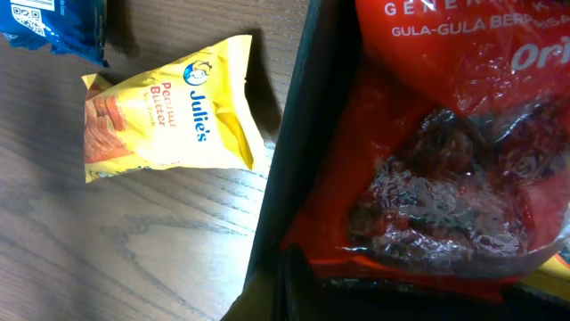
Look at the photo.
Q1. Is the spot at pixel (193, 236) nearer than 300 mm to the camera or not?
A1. Yes

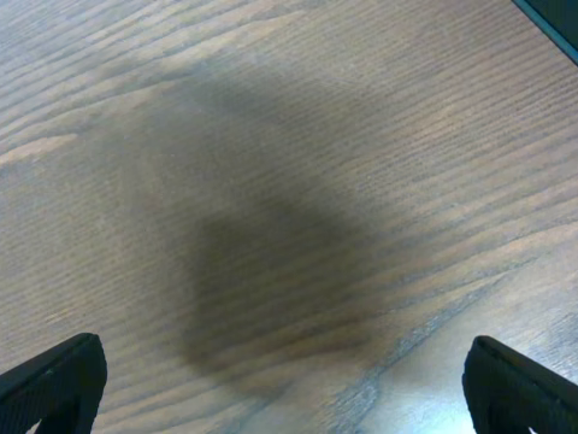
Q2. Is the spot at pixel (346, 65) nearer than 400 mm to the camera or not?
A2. Yes

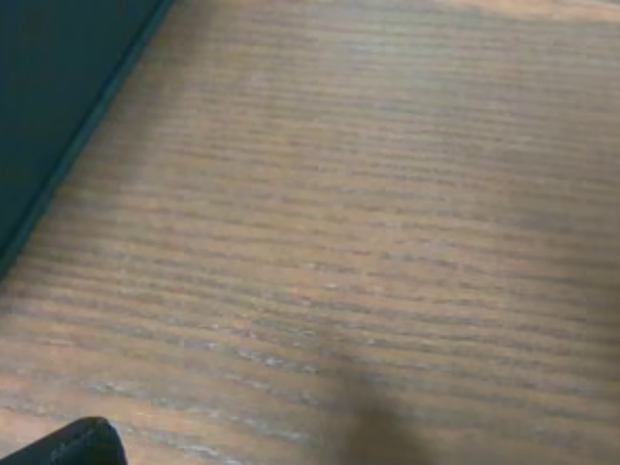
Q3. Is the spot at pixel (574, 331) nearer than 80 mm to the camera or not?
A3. No

